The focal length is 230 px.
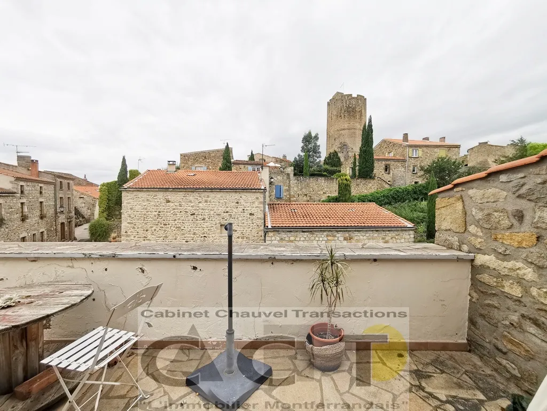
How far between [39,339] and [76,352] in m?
0.51

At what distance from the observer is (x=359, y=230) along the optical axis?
10.0 metres

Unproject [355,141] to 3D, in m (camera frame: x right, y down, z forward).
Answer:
(12.29, -9.65, 35.03)

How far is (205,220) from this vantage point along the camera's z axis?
1156 cm

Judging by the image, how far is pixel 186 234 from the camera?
37.8 feet

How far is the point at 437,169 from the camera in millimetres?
23312

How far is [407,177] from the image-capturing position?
27.7m

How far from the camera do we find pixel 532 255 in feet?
6.29

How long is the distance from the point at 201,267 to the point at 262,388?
4.05 ft

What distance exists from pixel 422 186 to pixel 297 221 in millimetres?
17371

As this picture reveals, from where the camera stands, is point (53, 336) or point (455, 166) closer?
point (53, 336)

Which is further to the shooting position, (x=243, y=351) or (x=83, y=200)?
(x=83, y=200)

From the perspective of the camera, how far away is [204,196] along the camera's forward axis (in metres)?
11.4

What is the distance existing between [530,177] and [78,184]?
46.6m

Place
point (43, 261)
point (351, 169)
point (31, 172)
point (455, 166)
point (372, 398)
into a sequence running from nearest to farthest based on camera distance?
point (372, 398) < point (43, 261) < point (31, 172) < point (455, 166) < point (351, 169)

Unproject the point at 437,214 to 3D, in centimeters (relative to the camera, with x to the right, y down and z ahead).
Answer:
(213, 12, 304)

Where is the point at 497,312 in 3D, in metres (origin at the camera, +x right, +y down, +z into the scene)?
(2.11, 1.00, 2.20)

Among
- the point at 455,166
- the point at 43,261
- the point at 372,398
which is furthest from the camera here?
the point at 455,166

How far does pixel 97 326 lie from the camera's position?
2541 mm

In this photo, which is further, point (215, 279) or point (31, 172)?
point (31, 172)

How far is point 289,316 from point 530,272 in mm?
2148

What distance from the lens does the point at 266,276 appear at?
251 centimetres

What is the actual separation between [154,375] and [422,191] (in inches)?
973
